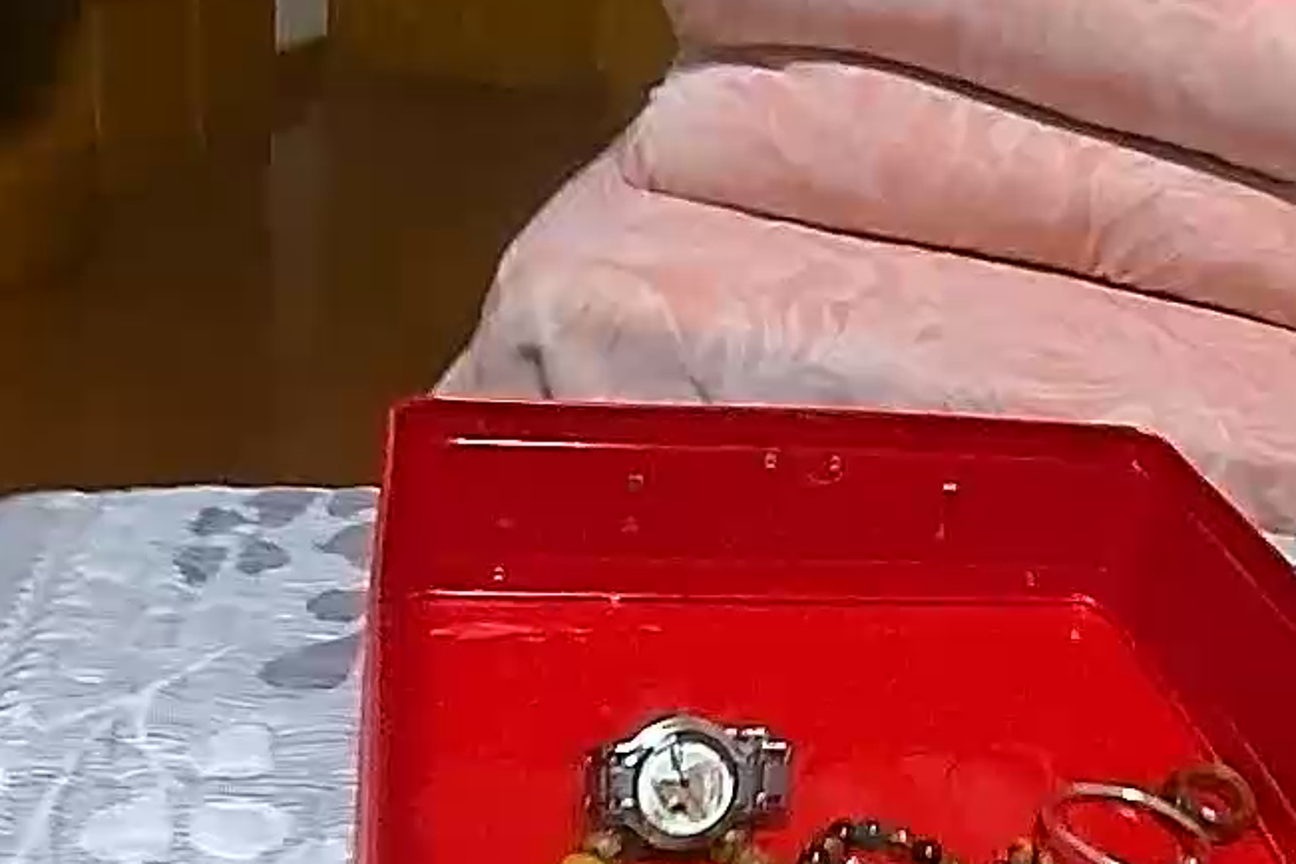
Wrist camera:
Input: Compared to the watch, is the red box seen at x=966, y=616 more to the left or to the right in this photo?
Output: right
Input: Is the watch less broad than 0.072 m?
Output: Yes.
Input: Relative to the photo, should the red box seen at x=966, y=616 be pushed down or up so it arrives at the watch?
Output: down
